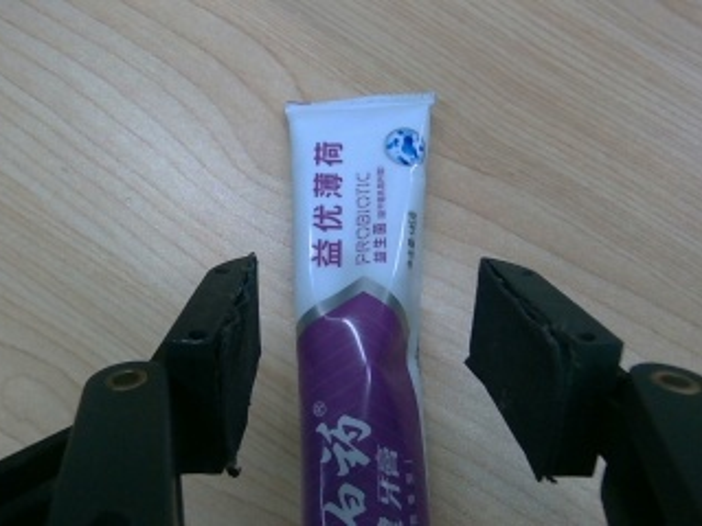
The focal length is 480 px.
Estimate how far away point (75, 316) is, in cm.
14.0
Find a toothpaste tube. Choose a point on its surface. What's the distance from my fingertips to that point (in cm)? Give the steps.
Where the fingertips would meet: pixel (363, 290), depth ≈ 11.2 cm
Toothpaste tube: pixel (360, 136), depth ≈ 13.8 cm
Ahead = object depth − fingertip depth = 13.8 − 11.2 = 2.6 cm
Right of the fingertips ≈ 0.1 cm
Down from the fingertips ≈ -4.3 cm
Distance = √(ahead² + right² + down²) = √(2.6² + 0.1² + (-4.3)²) = 5.0 cm
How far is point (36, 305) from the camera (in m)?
0.141
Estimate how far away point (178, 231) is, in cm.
14.6
